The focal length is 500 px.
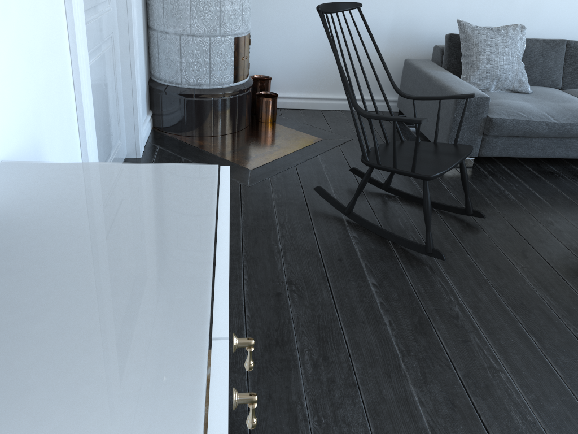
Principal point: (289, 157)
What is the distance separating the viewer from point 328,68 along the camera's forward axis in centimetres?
404

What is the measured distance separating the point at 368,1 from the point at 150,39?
1.68 meters

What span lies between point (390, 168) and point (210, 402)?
1.73 m

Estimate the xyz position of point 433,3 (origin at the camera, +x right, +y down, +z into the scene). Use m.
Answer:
(1.14, -1.21, 3.92)

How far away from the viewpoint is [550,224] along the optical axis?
2602mm

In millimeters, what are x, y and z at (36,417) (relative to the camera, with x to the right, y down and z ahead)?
(-3958, 4081, 7805)

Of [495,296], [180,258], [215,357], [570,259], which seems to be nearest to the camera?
[215,357]

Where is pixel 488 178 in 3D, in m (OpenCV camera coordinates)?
(1.24, 0.13, 3.08)

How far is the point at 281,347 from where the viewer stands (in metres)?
1.69

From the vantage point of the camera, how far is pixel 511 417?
4.89ft

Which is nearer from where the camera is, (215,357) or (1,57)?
(215,357)

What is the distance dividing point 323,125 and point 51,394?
23.6ft

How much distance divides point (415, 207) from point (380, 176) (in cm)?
39

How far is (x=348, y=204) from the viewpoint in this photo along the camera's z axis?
97.9 inches

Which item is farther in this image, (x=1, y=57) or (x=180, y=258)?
(x=180, y=258)

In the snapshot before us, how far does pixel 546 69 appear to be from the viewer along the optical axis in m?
3.77

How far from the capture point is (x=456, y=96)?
2.45 metres

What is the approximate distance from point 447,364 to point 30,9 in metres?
1.70

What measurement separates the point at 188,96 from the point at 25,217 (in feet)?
24.5

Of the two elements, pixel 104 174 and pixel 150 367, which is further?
pixel 104 174

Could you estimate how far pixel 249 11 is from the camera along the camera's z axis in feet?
11.1

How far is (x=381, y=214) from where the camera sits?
102 inches

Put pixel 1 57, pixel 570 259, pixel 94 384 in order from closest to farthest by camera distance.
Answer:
pixel 1 57 < pixel 570 259 < pixel 94 384
